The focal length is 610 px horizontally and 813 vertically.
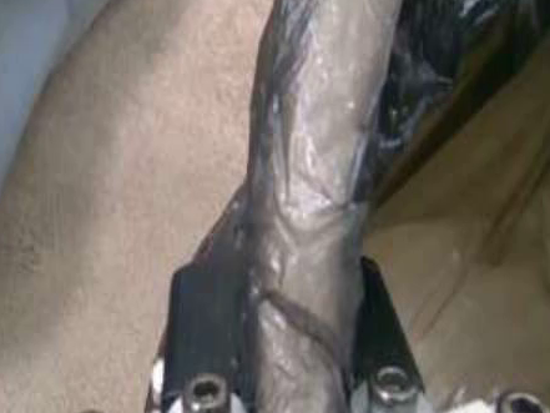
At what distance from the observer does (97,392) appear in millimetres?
366

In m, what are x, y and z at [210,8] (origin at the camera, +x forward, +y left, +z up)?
(0.584, 0.064, 0.141)

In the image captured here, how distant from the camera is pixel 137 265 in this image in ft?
1.374

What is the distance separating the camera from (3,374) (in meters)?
0.354

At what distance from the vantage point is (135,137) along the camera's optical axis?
0.477m

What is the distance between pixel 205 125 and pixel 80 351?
18.6cm

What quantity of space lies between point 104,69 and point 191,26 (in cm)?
9.6

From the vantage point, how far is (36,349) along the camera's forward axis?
368 millimetres

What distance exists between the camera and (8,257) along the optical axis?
39.4cm

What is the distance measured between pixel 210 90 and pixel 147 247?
0.465 feet

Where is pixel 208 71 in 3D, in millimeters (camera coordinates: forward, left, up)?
(539, 60, 89)

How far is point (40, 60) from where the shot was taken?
31.8 centimetres

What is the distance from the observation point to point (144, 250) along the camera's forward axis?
426 millimetres

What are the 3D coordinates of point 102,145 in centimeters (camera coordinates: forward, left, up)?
(46.4, 13.5, 3.5)

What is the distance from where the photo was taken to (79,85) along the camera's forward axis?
0.489 meters
